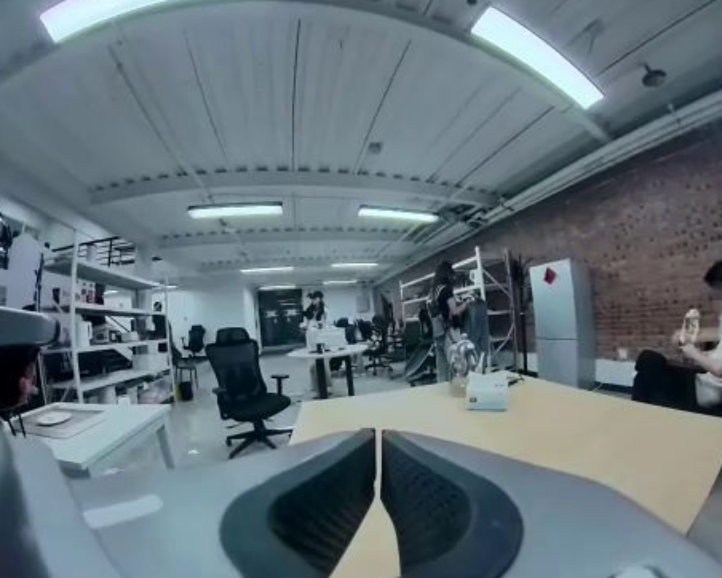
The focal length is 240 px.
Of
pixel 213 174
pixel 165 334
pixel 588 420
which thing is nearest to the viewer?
pixel 588 420

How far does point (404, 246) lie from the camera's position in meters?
5.271

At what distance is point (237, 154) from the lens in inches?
91.03

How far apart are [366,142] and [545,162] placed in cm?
232.9

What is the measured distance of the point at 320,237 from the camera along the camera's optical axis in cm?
468.8

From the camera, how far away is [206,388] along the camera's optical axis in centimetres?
414.8

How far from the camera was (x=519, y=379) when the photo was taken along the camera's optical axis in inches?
35.25

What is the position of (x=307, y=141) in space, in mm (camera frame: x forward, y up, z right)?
(2294, 1519, -560)

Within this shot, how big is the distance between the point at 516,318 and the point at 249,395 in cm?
365.1

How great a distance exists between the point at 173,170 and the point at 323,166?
5.778 feet

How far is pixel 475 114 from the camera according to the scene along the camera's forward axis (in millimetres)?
1905

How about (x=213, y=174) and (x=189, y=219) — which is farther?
(x=189, y=219)

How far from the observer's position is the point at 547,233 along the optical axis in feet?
9.120

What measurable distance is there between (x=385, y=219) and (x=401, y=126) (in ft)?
7.626

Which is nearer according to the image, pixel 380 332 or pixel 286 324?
pixel 380 332

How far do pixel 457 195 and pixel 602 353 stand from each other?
112.52 inches

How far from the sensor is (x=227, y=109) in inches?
67.26

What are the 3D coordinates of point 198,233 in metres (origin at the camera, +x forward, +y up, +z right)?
(4.124, 1.071, -3.050)

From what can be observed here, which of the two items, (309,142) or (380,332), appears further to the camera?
(380,332)

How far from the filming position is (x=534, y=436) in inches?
17.68

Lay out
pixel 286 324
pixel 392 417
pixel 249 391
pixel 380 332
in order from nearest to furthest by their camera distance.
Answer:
pixel 392 417
pixel 249 391
pixel 380 332
pixel 286 324

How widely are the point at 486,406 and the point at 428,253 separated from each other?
4976mm

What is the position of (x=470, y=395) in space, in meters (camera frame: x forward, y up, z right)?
(0.692, -0.344, 0.354)
